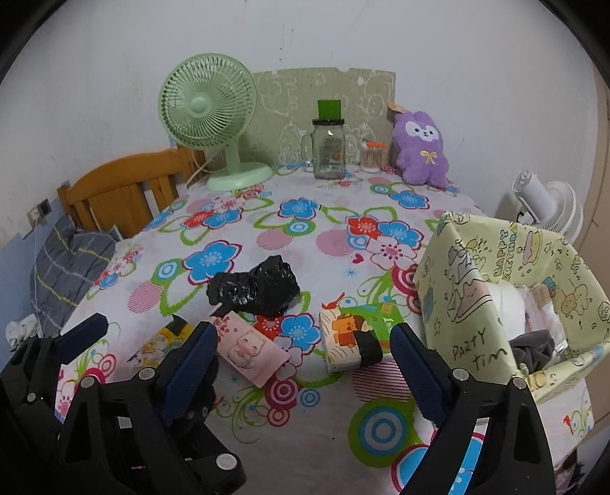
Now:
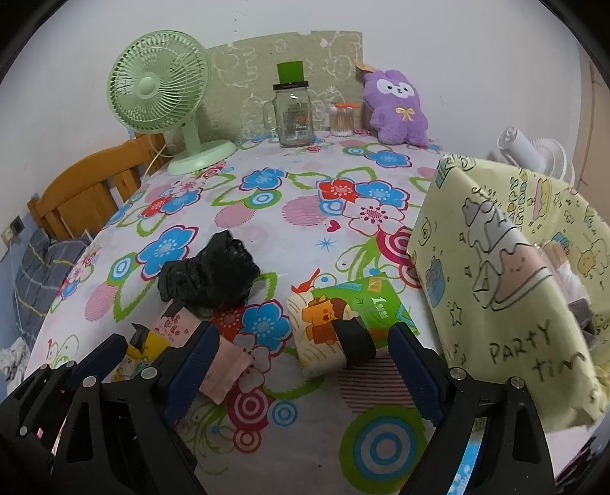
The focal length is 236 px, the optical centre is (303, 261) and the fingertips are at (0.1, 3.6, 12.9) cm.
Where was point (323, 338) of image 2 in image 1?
[346, 342]
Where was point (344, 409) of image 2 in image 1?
[354, 398]
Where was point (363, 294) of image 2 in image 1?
[377, 314]
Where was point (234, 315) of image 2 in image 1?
[274, 322]
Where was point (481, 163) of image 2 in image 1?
[475, 218]
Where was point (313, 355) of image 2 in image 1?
[338, 353]
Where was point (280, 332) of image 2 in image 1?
[311, 338]
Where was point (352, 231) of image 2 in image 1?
[372, 264]
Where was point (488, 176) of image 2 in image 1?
[480, 228]
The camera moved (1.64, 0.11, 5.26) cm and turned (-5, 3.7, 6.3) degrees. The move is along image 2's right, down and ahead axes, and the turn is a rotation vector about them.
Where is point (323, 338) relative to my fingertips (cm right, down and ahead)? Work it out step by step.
Match in image 1: (346, 342)
Lens distortion: too large to triangulate
Depth by eye: about 12.5 cm
Right of the camera: about 1.1 cm
Down from the camera: about 4.3 cm
Offset = (right, down, depth) - fingertips = (1.1, 4.3, 12.5) - (0.1, 3.6, 12.9) = (1.0, 0.7, -0.4) cm
Between the fingers? yes
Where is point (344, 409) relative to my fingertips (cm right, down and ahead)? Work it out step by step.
Match in image 1: (354, 398)
Lens distortion: large, but it mostly cancels out here
Corrected for the turn = (354, 398) rotated by (5, -3.7, -6.3) degrees = (349, 365)
Parallax in y = 365 - 409 = -44 px
Pixels from centre = 365 - 261 = 104 px
Depth = (focal length * move down - pixels from centre * move ahead) / parallax = (236 * 0.11 - 104 * 5.26) / (-44) = (25.96 - 547.04) / (-44) = -521.08 / (-44) = 11.8 cm
Right of the camera: about 2.4 cm
Down from the camera: about 8.8 cm
Offset = (right, down, depth) - fingertips = (2.4, 8.8, 11.8) - (0.1, 3.6, 12.9) = (2.3, 5.2, -1.1) cm
Between the fingers? no
